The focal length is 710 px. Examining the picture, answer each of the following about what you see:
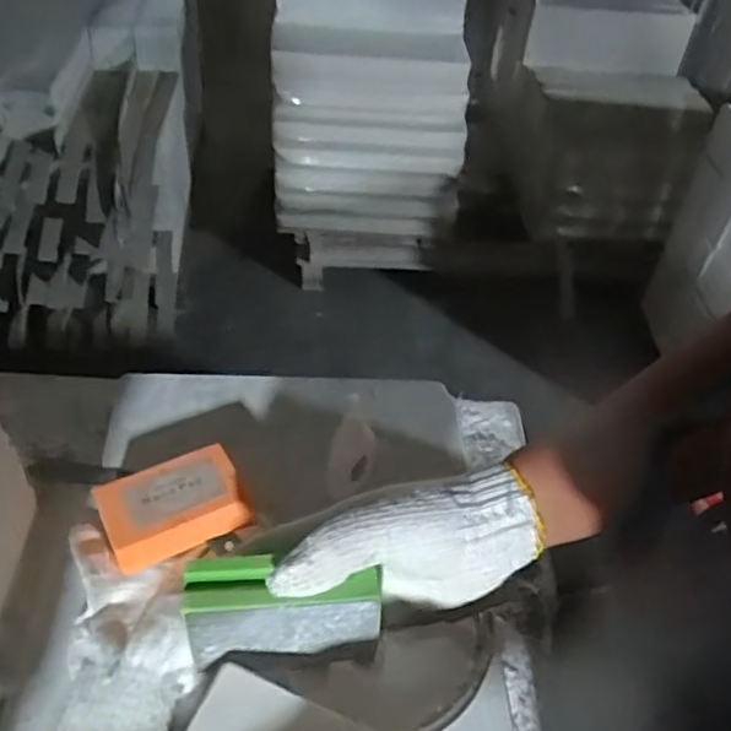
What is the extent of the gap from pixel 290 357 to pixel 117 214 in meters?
0.672

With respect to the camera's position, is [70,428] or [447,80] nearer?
[70,428]

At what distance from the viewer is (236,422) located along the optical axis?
581 mm

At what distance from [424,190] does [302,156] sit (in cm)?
31.5

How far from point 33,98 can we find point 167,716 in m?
1.416

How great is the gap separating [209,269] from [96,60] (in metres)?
0.603

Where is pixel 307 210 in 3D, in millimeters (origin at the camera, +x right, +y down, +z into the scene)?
(-148, -394, 1792)

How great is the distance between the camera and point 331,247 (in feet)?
6.289

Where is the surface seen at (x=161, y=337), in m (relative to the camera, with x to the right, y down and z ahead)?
(-0.516, -0.070, 1.780)

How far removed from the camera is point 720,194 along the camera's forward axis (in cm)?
138.6

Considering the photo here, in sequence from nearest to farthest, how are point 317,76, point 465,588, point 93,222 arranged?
point 465,588, point 93,222, point 317,76

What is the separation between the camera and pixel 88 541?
19.02 inches

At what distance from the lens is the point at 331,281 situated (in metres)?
1.966

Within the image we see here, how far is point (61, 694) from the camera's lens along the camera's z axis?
1.367ft

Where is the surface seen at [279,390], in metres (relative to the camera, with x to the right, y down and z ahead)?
(-0.074, 0.022, 0.605)

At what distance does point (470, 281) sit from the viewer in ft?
6.491

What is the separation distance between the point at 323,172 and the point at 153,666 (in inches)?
56.44

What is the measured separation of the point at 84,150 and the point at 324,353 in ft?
2.462

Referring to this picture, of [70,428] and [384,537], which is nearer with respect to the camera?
[384,537]

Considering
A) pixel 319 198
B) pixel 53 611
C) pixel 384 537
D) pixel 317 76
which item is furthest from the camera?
pixel 319 198

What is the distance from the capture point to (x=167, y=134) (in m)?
1.583

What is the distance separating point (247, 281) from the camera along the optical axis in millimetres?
1957

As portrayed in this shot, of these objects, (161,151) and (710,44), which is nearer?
(161,151)
